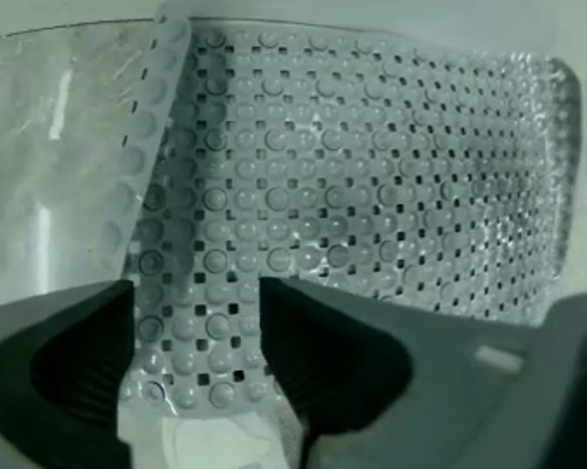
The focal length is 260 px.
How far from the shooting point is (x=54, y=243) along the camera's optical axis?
0.630ft

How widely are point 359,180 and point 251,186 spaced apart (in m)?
0.101

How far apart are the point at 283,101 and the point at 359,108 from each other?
0.260 ft

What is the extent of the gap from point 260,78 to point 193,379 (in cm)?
27.9

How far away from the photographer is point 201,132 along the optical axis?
20.8cm

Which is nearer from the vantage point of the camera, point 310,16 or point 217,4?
point 217,4

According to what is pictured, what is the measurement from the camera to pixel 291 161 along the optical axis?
23.3cm

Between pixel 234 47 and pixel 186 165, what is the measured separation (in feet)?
0.433

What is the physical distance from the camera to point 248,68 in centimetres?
21.7

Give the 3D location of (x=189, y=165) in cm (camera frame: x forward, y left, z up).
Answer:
(20.6, 8.7, 5.7)

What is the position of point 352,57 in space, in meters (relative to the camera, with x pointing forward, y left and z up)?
(0.249, -0.075, 0.180)

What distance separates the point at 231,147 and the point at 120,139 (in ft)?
0.371

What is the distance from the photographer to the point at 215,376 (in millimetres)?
212

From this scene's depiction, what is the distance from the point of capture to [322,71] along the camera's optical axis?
239 mm

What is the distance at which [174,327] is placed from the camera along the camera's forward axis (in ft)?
0.679

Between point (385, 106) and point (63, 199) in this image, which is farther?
point (385, 106)

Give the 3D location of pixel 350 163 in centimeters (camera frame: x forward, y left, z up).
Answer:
(24.8, -5.5, 6.4)

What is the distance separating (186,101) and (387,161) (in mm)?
202

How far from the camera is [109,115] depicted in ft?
0.634

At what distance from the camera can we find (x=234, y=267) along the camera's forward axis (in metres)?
0.221
